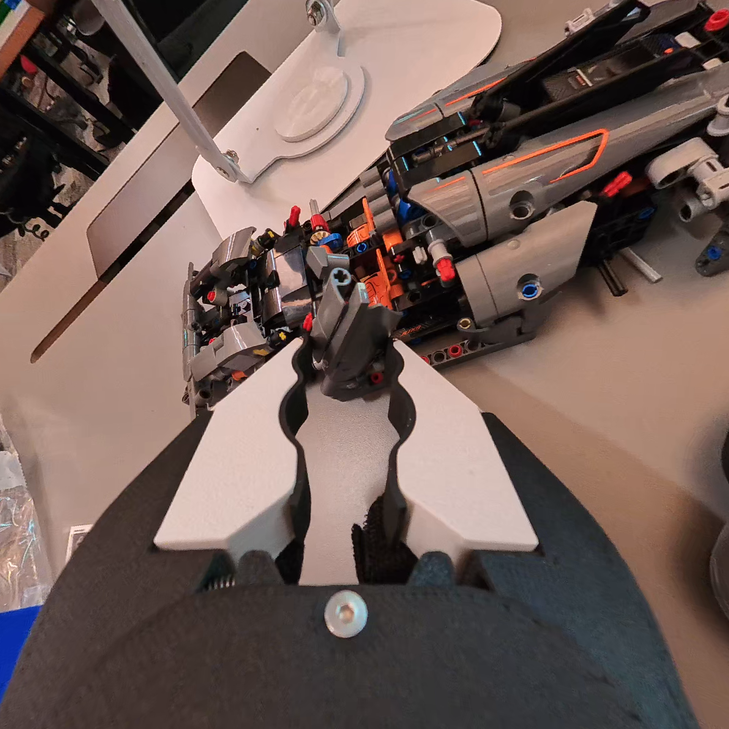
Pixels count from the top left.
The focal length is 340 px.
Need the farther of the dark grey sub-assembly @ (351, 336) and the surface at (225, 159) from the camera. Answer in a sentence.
My answer is the surface at (225, 159).

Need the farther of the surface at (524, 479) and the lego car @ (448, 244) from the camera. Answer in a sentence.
My answer is the lego car @ (448, 244).

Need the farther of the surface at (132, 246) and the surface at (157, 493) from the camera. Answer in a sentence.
My answer is the surface at (132, 246).

